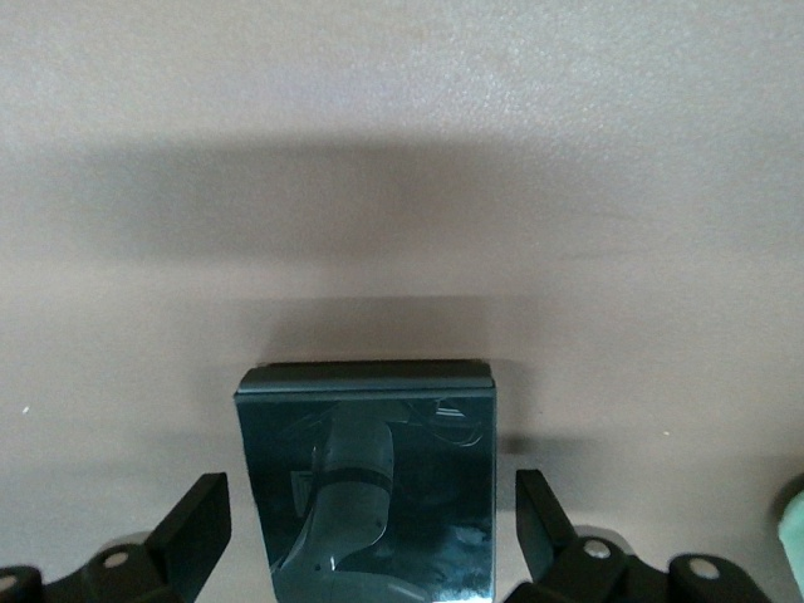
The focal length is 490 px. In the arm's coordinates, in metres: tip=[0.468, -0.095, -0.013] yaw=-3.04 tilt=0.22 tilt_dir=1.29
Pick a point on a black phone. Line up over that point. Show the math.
Black phone: at (364, 478)
Spot straight below the gripper: (373, 480)
Error right in the picture: about 0.002 m
Error up in the picture: about 0.023 m
Picture right, in the arm's axes = (cos(yaw), sin(yaw)) = (cos(-3.04), sin(-3.04)) = (-0.995, -0.101)
Picture up, in the arm's axes = (-sin(yaw), cos(yaw)) = (0.101, -0.995)
Move = error right * picture right + error up * picture up = 0.002 * (-0.995, -0.101) + 0.023 * (0.101, -0.995) = (0.000, -0.023) m
Goal = tip + move = (0.468, -0.095) + (0.000, -0.023) = (0.468, -0.118) m
Distance to move = sqrt(0.000^2 + (-0.023)^2) = 0.023 m
Lined up before the move (within 0.02 m)? 0.023 >= 0.02, so no
